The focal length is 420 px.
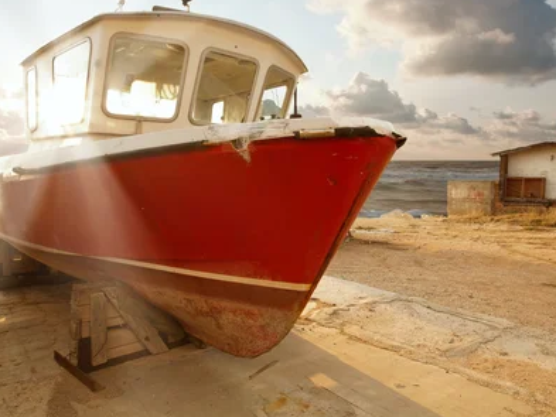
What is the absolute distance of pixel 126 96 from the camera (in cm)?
389

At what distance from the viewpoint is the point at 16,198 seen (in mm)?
4536

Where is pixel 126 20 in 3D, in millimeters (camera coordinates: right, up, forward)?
(-1353, 1687, 3651)

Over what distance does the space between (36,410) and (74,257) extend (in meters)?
1.49

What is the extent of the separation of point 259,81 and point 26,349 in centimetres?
337

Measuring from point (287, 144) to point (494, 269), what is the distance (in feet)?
24.1

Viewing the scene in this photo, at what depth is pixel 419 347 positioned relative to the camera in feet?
13.1

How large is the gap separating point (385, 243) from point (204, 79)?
8679mm

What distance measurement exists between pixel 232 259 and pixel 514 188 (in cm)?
2217

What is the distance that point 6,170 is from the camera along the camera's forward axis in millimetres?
4626

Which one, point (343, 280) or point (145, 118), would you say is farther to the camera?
point (343, 280)

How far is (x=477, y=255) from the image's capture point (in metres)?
9.87

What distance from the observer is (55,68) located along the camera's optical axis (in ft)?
14.5

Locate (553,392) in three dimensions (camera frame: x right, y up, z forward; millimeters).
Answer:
(2043, -1354, 3124)

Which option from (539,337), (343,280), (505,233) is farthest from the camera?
(505,233)

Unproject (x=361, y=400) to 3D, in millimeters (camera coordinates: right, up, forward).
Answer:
(603, -1379, 3072)

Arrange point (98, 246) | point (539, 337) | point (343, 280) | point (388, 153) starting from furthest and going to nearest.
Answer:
point (343, 280) → point (539, 337) → point (98, 246) → point (388, 153)

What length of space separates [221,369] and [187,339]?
1.83 feet

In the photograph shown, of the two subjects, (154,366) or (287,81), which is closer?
(154,366)

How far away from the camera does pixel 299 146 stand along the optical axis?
2.45 meters

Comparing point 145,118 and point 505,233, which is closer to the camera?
point 145,118

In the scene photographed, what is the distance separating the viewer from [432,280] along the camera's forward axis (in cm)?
723

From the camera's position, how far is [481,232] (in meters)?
14.1
